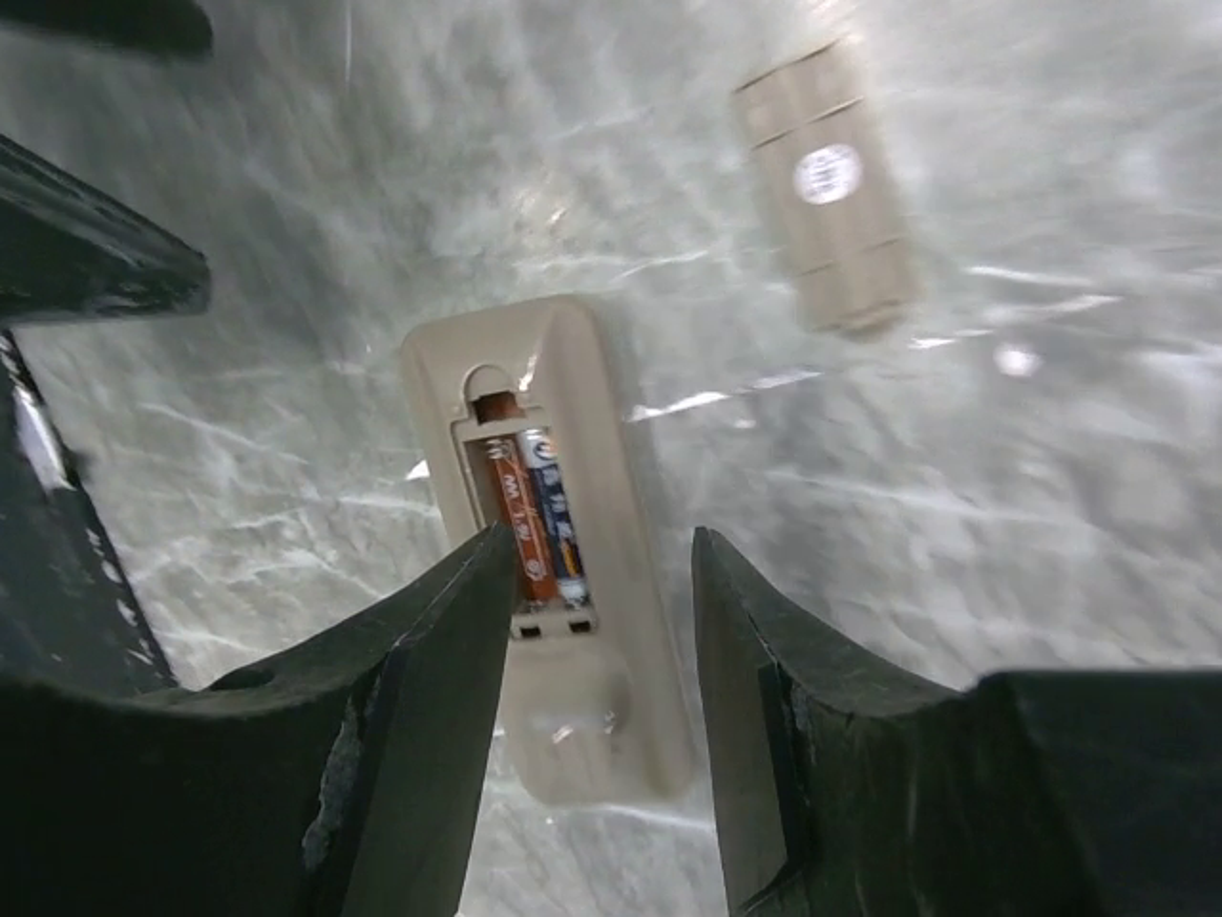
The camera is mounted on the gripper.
<question>To get to the detached battery cover at [816, 148], must the blue battery move right or left in the picture?</question>
<answer>right</answer>
<question>Tell me if the blue battery is up or down from the detached battery cover at [816, 148] in this photo.</question>
<answer>down</answer>
<question>Is the measured width of the detached battery cover at [816, 148] above 1 cm?</question>
<answer>Yep.</answer>
